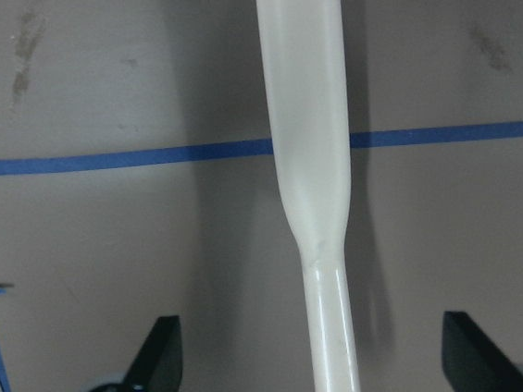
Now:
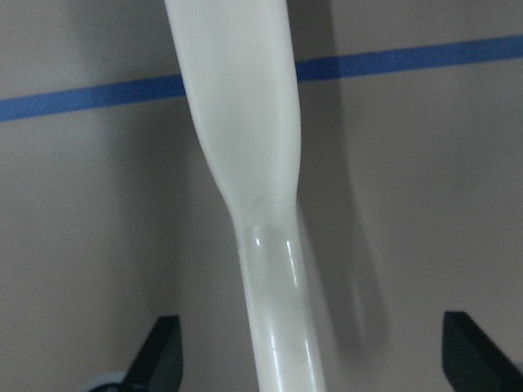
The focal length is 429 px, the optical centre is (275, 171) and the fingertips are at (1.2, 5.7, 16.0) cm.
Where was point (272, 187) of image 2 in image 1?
[330, 234]
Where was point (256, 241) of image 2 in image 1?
[317, 270]
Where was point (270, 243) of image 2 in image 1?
[326, 272]
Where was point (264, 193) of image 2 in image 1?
[324, 238]
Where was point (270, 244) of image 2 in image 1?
[326, 273]
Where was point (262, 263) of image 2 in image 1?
[319, 285]
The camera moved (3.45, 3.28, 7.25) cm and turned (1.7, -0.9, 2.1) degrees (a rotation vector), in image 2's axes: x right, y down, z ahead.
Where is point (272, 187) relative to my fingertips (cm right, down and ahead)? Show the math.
In image 1: (330, 234)
Lens distortion: small
Without the rotation = (330, 234) rotated by (-1.7, 0.9, -2.1) degrees = (340, 245)
Disparity in x = 340 − 272 = 68 px
Pixels from centre = 340 − 275 = 65 px
Depth = (focal length × move right − pixels from centre × move ahead) ÷ disparity = (429 × 3.45 − 65 × 7.25) ÷ 68 = (1480.05 − 471.25) ÷ 68 = 1008.8 ÷ 68 = 14.8 cm
Right of the camera = (x − centre x) × depth ÷ focal length = (272 − 275) × 14.8 ÷ 429 = -0.1 cm
Down from the camera = (y − centre y) × depth ÷ focal length = (187 − 171) × 14.8 ÷ 429 = 0.6 cm
From the fingertips = (right, down, depth) − fingertips = (-0.1, 0.6, 14.8) − (1.2, 5.7, 16.0) = (-1.3, -5.1, -1.2) cm
Is that point where the fingertips would close? no
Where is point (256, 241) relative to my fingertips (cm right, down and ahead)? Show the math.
In image 1: (317, 270)
Lens distortion: small
Without the rotation = (317, 270) rotated by (-1.7, 0.9, -2.1) degrees = (328, 282)
Disparity in x = 328 − 256 = 72 px
Pixels from centre = 328 − 275 = 53 px
Depth = (focal length × move right − pixels from centre × move ahead) ÷ disparity = (429 × 3.45 − 53 × 7.25) ÷ 72 = (1480.05 − 384.25) ÷ 72 = 1095.8 ÷ 72 = 15.2 cm
Right of the camera = (x − centre x) × depth ÷ focal length = (256 − 275) × 15.2 ÷ 429 = -0.7 cm
Down from the camera = (y − centre y) × depth ÷ focal length = (241 − 171) × 15.2 ÷ 429 = 2.5 cm
From the fingertips = (right, down, depth) − fingertips = (-0.7, 2.5, 15.2) − (1.2, 5.7, 16.0) = (-1.9, -3.2, -0.8) cm
Is that point where the fingertips would close? no
